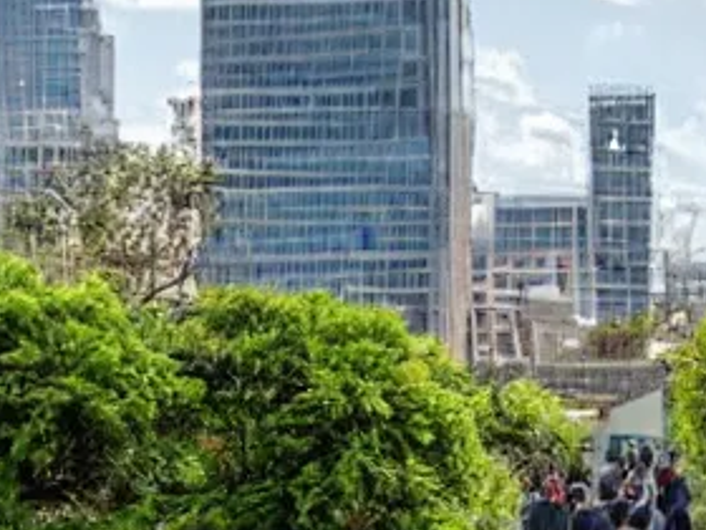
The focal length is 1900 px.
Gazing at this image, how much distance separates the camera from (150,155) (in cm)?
2774

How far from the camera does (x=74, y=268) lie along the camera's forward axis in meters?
27.6

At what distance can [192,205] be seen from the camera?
2702 centimetres

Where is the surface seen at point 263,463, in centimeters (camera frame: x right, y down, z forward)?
(-44, 97, 931)

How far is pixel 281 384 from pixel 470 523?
6.41 ft

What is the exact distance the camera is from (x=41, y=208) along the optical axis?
29686 millimetres

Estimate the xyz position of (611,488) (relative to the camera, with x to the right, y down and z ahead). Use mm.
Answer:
(2644, 2306, 20006)

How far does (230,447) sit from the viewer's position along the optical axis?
9.45m

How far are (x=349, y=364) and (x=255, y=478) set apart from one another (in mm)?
730

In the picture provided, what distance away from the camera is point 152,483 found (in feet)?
26.4

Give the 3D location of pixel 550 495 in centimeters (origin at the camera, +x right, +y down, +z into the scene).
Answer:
(188, 221, 1849)

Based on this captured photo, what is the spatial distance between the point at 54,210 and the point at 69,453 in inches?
877

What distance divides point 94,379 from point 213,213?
22492 mm

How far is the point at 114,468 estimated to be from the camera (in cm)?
743

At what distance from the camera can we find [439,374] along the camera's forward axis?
14.4 m

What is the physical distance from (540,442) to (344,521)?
12.9 meters

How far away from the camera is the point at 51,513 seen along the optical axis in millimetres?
7477

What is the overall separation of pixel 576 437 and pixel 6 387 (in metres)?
17.1
